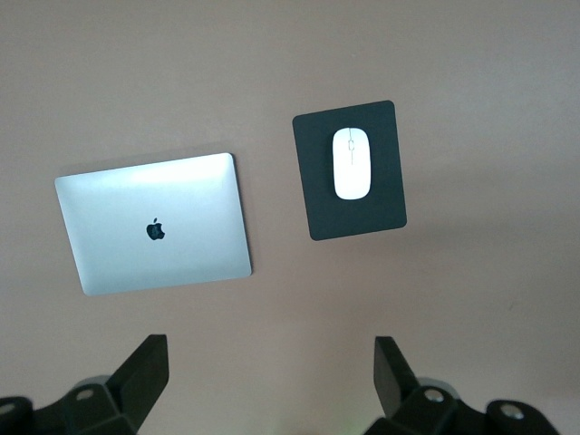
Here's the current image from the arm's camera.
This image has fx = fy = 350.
[request] Gripper needs to face the mouse. What's the shift across and up/down? Measure in metres. Leave out the unit. Count right and down as positive.
[reply] [+0.100, -0.139]
[request] At what distance from the camera does the mouse appear? Measure in metres. Leave out the unit.
[reply] 0.542
